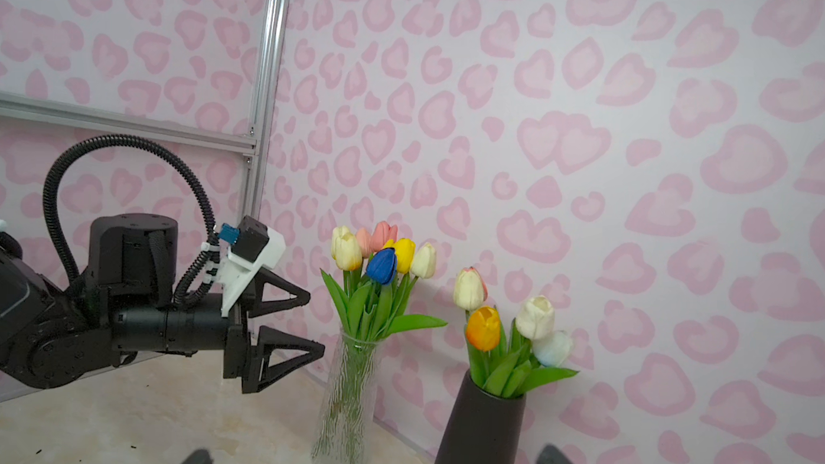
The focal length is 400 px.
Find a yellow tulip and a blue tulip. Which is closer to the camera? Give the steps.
Yellow tulip: pixel (483, 324), depth ~ 38.2 cm
Blue tulip: pixel (381, 267), depth ~ 48.9 cm
Comparison: 38.2 < 48.9
Closer: yellow tulip
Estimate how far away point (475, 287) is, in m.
0.454
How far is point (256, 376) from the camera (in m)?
0.390
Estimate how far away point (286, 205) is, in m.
0.855
